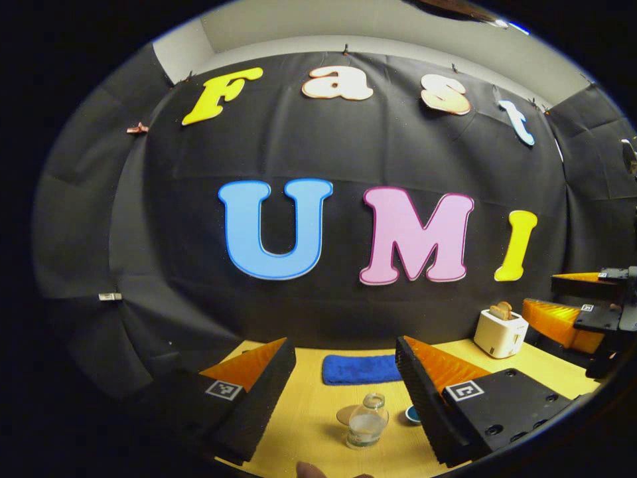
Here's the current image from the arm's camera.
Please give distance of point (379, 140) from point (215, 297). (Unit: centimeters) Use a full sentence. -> The estimated distance from point (215, 297) to point (379, 140) is 73.4 centimeters.
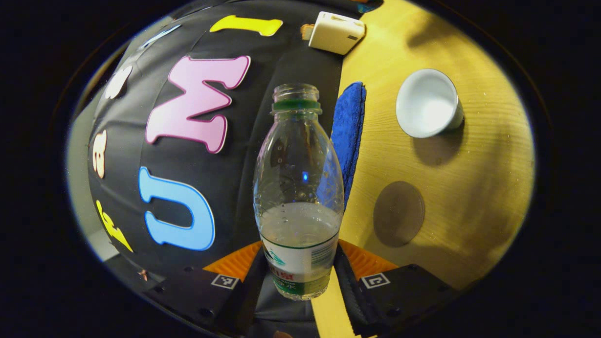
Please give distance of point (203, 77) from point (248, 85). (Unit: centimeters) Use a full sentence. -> The estimated distance from point (248, 85) to point (203, 77) is 15.5 centimeters.
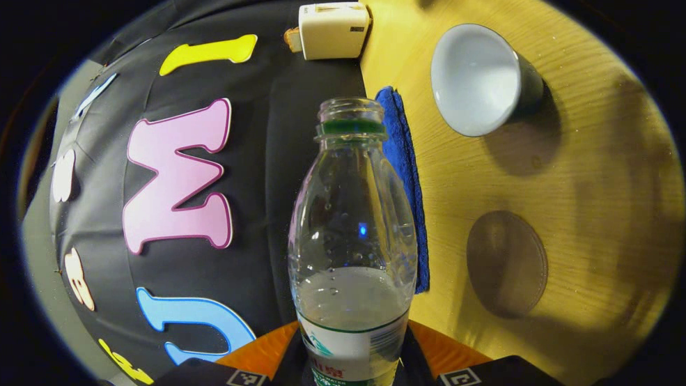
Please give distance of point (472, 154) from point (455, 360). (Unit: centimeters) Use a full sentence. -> The estimated distance from point (455, 360) to point (472, 154) is 15.1 centimeters.
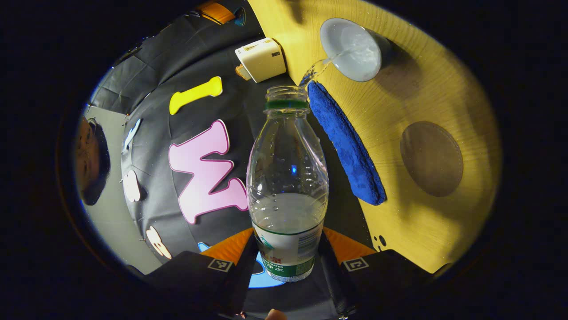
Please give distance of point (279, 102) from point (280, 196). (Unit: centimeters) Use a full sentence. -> The estimated distance from point (280, 196) to point (279, 102) is 6.5 centimeters.
